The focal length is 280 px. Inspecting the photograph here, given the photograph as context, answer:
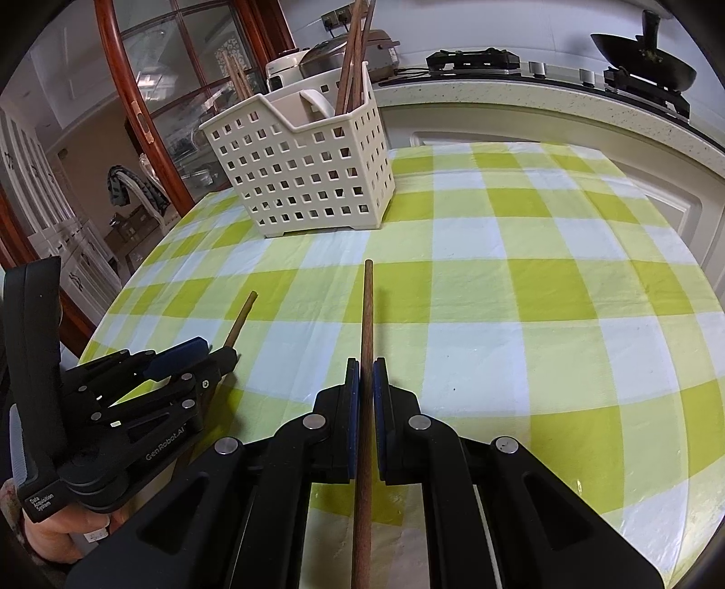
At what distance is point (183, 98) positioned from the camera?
0.789 metres

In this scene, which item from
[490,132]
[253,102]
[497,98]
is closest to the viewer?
[253,102]

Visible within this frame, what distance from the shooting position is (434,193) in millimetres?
271

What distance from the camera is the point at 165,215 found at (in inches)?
69.50

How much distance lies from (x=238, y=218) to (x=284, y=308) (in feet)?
0.793

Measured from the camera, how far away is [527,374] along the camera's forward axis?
0.126 meters

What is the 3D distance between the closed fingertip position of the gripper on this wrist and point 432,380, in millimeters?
37

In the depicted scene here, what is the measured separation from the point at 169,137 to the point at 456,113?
1139 millimetres

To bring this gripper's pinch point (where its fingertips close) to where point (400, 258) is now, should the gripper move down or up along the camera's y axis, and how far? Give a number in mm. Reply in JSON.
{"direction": "up", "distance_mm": 68}

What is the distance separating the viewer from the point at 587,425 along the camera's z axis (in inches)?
3.75

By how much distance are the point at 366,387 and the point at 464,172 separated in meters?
0.283

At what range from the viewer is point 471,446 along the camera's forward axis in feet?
0.238

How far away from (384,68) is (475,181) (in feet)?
2.501

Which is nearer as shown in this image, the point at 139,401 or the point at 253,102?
the point at 139,401

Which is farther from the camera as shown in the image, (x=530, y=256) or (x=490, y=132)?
(x=490, y=132)

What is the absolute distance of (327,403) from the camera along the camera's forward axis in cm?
9.1

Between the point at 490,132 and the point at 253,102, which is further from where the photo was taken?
the point at 490,132

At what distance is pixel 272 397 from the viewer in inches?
6.20

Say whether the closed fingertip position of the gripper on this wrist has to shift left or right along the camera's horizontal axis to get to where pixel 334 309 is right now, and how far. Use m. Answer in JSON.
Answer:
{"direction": "left", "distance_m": 0.022}

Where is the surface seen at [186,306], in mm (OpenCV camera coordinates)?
(-190, 7, 255)

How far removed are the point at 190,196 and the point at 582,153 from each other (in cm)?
131.6

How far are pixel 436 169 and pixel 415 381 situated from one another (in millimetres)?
273

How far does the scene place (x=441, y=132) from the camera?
46.2 cm

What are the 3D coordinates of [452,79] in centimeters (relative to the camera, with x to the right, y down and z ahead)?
(16.6, -41.4, 38.7)

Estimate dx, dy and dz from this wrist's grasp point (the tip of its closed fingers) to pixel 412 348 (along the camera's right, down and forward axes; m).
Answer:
(0.027, -0.008, 0.028)

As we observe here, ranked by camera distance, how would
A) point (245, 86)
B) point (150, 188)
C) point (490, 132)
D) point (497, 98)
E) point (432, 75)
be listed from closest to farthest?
point (245, 86), point (497, 98), point (490, 132), point (432, 75), point (150, 188)

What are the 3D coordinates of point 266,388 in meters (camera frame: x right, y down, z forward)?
(-0.062, 0.056, 0.163)
